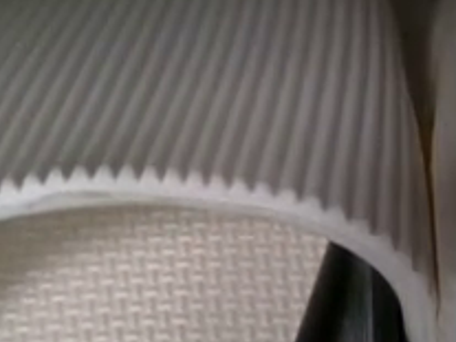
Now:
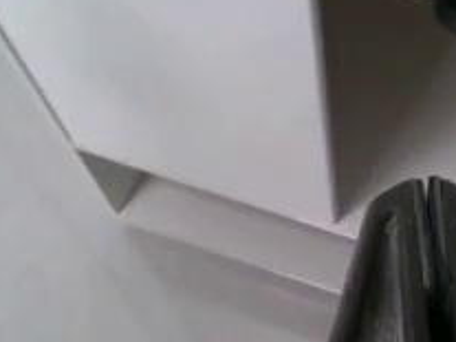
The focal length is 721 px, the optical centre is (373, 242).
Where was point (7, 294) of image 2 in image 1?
out of view
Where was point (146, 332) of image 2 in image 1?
out of view
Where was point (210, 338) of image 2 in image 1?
out of view
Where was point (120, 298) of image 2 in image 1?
out of view
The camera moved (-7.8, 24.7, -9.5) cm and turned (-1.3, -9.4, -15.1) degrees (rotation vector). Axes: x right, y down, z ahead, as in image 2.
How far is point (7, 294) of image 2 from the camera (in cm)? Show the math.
Match in image 1: out of view, so can't triangulate
Depth ≈ 81.2 cm
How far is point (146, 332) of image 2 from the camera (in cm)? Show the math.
Match in image 1: out of view, so can't triangulate
Depth ≈ 79.9 cm
